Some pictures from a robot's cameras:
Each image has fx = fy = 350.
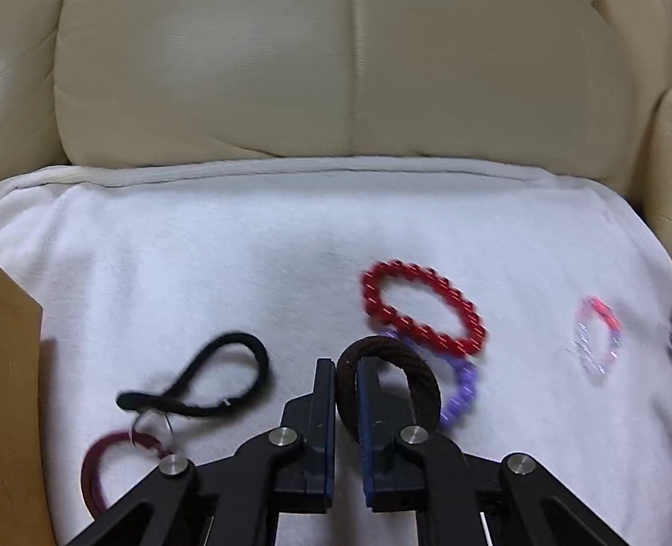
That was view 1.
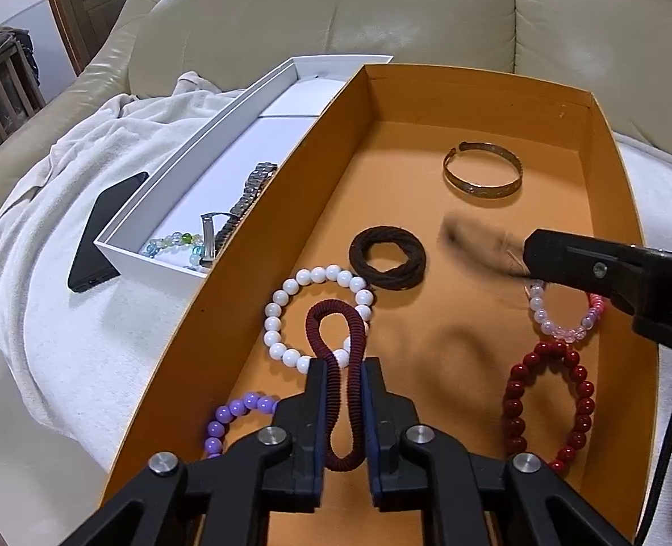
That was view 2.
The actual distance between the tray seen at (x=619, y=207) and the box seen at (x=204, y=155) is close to 0.327 m.
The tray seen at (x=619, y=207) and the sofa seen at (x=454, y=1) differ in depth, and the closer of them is the tray.
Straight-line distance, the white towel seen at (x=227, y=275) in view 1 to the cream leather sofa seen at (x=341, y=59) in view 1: 0.156 m.
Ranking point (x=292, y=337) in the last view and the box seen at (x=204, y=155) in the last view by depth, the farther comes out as the box seen at (x=204, y=155) in the last view.
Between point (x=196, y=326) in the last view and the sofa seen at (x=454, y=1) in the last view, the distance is 0.463 m.
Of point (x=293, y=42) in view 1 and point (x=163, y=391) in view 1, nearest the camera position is point (x=163, y=391) in view 1.
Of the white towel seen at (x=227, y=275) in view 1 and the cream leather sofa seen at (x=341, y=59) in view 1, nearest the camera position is the white towel.
